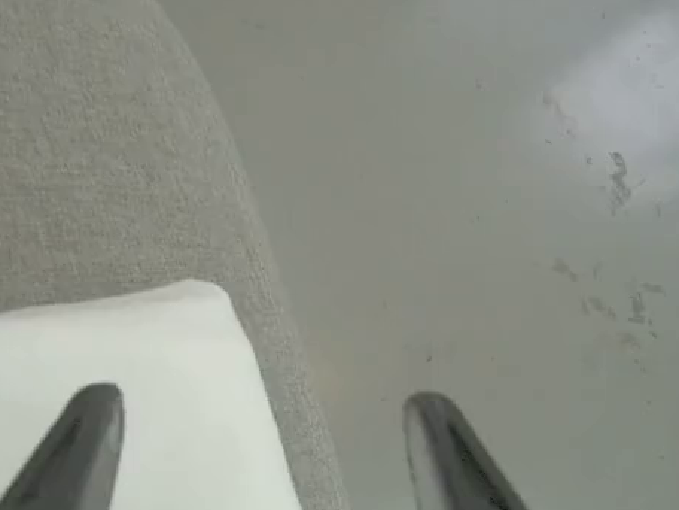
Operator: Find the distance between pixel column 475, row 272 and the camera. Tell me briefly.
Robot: Estimated at 0.880 m.
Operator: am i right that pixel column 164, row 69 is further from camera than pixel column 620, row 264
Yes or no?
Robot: no
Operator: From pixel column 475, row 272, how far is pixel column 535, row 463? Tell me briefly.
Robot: Straight line: 0.223 m.
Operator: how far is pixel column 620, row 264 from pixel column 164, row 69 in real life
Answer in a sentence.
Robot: The distance is about 0.848 m.
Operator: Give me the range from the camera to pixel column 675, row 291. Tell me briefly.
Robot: Roughly 1.052 m from the viewpoint.
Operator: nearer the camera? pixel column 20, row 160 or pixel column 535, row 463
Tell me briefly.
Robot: pixel column 20, row 160
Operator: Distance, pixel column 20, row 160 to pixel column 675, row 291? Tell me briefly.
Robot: Close to 0.994 m.
